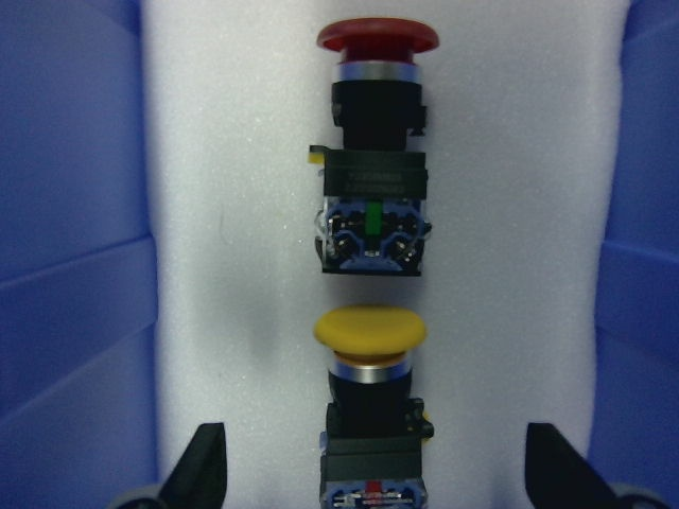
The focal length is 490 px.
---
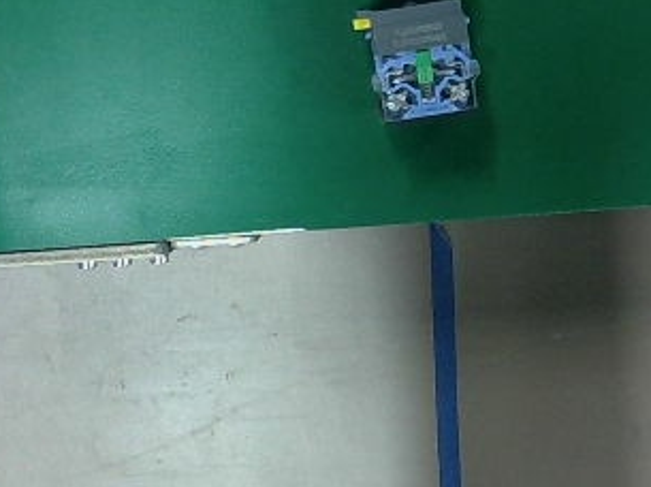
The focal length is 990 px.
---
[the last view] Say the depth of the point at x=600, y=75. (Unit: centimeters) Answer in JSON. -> {"estimate_cm": 36.7}
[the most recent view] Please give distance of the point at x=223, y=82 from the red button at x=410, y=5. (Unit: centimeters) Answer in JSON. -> {"estimate_cm": 7.6}
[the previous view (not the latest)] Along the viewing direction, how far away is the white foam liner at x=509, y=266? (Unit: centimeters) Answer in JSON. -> {"estimate_cm": 18.7}
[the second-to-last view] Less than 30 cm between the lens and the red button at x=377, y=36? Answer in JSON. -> {"estimate": true}
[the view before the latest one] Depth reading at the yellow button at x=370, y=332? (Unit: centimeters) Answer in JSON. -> {"estimate_cm": 16.4}
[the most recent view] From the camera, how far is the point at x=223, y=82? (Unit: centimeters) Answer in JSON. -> {"estimate_cm": 37.3}
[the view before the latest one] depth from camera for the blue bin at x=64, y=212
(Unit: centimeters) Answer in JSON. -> {"estimate_cm": 13.4}
